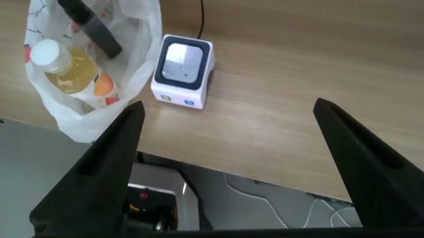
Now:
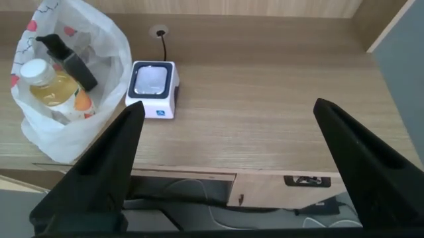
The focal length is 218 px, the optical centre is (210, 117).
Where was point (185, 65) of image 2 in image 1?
[224, 40]
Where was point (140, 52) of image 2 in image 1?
[173, 14]
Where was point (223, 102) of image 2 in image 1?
[262, 97]
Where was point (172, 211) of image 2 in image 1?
[188, 168]
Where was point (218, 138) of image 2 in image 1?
[249, 141]
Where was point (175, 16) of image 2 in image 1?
out of view
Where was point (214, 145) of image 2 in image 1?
[244, 149]
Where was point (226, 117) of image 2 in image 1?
[262, 116]
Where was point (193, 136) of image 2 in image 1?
[222, 134]
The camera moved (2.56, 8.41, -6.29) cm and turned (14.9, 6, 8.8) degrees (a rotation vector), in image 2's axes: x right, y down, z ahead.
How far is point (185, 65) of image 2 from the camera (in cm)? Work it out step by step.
Match in image 1: (224, 40)
Lens distortion: small
Corrected for the turn = (224, 40) rotated by (-14.9, -6, -8.8) degrees = (194, 100)
Shift in y = 100 - 65 = 35 px
Pixels from centre = 100 - 117 = -17 px
Depth = (focal length * move down - pixels from centre * move ahead) / shift = (218 * 8.41 - (-17) * (-6.29)) / 35 = (1833.38 - 106.93) / 35 = 1726.45 / 35 = 49.3 cm
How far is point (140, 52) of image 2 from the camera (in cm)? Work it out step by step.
Match in image 1: (173, 14)
Lens distortion: small
Corrected for the turn = (173, 14) rotated by (-14.9, -6, -8.8) degrees = (142, 83)
Shift in y = 83 - 52 = 31 px
Pixels from centre = 83 - 117 = -34 px
Depth = (focal length * move down - pixels from centre * move ahead) / shift = (218 * 8.41 - (-34) * (-6.29)) / 31 = (1833.38 - 213.86) / 31 = 1619.52 / 31 = 52.2 cm
